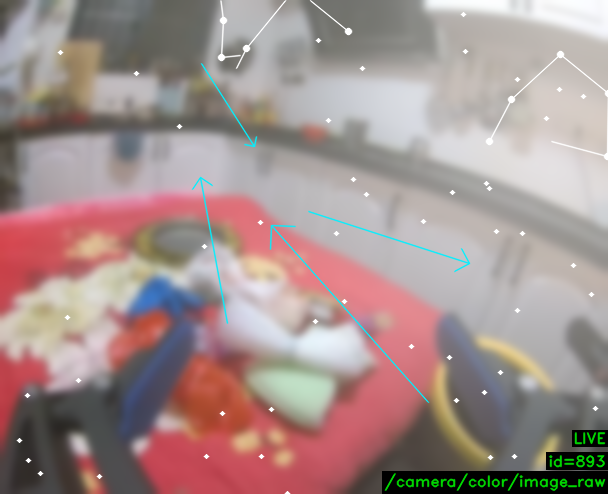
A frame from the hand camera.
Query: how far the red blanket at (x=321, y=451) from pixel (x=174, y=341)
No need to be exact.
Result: I'd say 18 cm.
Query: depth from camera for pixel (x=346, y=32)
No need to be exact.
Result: 141 cm or so.
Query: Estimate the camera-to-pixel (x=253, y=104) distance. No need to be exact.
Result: The depth is 219 cm.
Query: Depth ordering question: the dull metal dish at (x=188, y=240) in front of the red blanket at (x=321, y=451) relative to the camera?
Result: No.
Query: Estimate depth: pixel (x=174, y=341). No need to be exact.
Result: Pixel (x=174, y=341) sits about 9 cm away.
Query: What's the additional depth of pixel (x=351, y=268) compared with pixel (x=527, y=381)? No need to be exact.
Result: Approximately 46 cm.
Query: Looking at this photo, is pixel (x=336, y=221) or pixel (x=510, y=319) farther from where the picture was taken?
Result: I'd go with pixel (x=336, y=221).
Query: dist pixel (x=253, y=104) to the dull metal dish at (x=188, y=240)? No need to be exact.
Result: Close to 206 cm.
